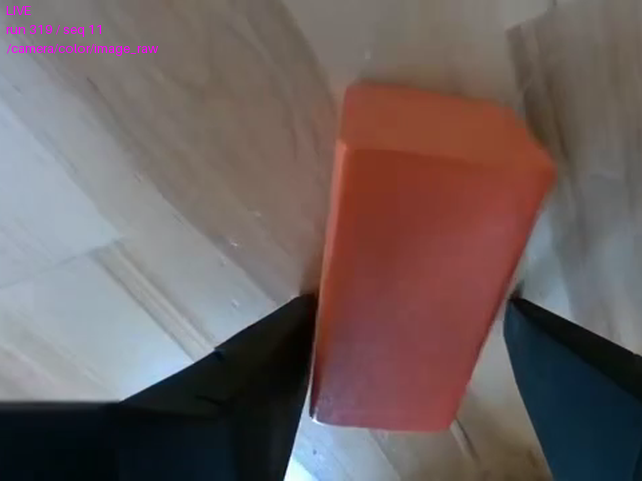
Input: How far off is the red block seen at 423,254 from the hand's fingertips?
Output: 4.2 cm.
